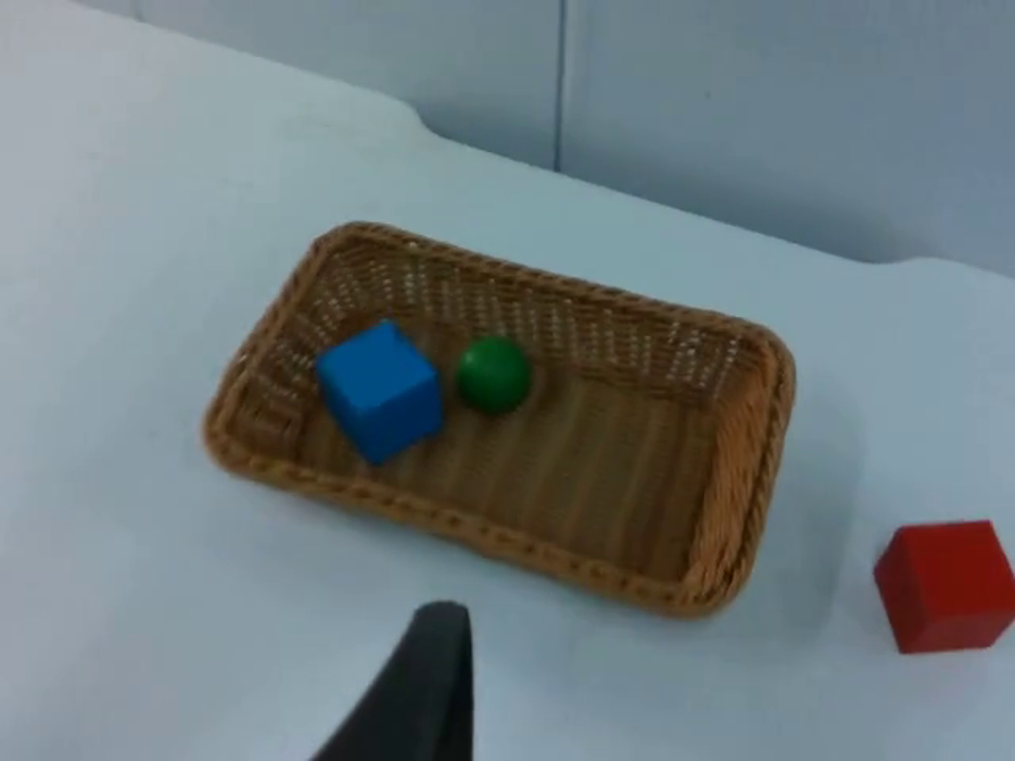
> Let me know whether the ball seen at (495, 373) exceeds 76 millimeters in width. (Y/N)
N
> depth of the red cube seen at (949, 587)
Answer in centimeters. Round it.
46
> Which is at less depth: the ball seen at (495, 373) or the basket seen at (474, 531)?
basket
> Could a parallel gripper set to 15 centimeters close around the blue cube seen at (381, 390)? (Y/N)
Y
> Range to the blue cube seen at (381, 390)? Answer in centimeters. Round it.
51
